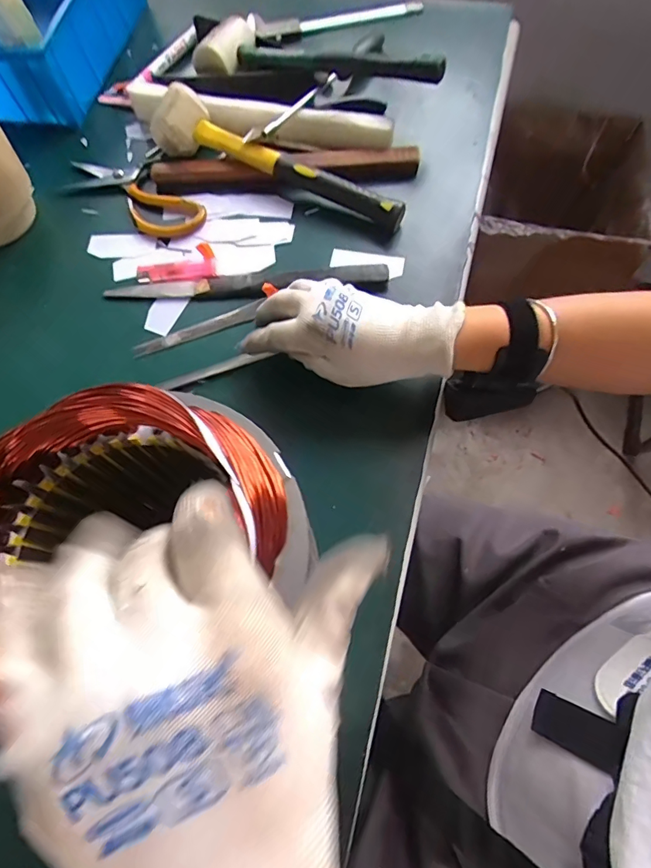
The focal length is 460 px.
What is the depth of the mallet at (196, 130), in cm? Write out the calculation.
Edge pixels: (155, 109), (393, 235)
Physical span ≈ 27.2 cm
Span in the image = sqrt((393 - 155)^2 + (235 - 109)^2) = 269 px
Distance from the camera = focal length * physical span / span in the image = 460 * 27.2 / 269 = 46.5 cm
